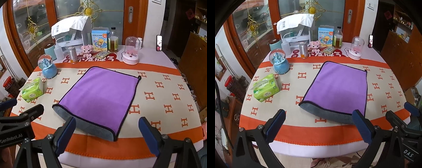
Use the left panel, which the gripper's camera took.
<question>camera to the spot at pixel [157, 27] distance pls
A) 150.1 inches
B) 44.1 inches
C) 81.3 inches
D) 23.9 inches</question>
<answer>D</answer>
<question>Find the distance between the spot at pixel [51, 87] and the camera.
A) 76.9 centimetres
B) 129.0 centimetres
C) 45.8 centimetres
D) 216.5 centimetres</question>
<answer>C</answer>
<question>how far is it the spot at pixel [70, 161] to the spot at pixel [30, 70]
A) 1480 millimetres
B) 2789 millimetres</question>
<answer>A</answer>
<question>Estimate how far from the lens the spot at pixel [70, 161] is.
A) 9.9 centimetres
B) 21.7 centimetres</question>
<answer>B</answer>
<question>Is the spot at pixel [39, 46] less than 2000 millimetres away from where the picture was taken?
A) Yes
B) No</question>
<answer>A</answer>
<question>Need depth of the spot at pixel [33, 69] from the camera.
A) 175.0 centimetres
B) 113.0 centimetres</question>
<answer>B</answer>
